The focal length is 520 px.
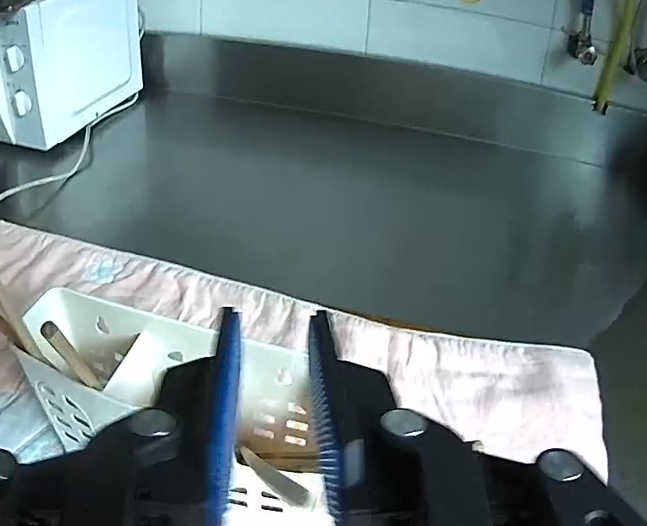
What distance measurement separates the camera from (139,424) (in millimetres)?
77

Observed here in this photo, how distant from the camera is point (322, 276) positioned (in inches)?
23.03

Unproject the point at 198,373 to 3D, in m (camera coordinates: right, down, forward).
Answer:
(-0.023, 0.021, 0.096)

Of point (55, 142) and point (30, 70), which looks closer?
point (30, 70)

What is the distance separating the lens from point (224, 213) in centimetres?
66.5

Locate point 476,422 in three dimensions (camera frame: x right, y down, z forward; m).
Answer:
(0.134, 0.140, 0.425)

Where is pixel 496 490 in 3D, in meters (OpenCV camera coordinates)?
(0.028, 0.037, 0.075)

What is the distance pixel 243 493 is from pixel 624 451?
359 millimetres

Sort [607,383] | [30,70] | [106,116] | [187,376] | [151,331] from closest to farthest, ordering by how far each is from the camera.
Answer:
[187,376] < [151,331] < [607,383] < [30,70] < [106,116]

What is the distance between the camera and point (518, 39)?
2.673 ft

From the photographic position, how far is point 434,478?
71 millimetres

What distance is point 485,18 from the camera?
809 millimetres

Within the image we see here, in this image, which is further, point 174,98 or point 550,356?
point 174,98

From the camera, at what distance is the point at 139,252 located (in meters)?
0.585

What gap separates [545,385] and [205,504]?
17.99 inches

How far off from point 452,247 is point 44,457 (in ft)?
1.693

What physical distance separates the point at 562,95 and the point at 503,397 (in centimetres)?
63.1

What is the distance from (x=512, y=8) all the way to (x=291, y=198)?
518mm

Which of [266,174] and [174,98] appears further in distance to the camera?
[174,98]

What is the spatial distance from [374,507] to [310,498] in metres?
0.241

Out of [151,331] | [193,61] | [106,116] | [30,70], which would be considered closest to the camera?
[151,331]

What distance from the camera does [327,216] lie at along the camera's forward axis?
683mm

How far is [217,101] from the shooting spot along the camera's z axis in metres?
0.963
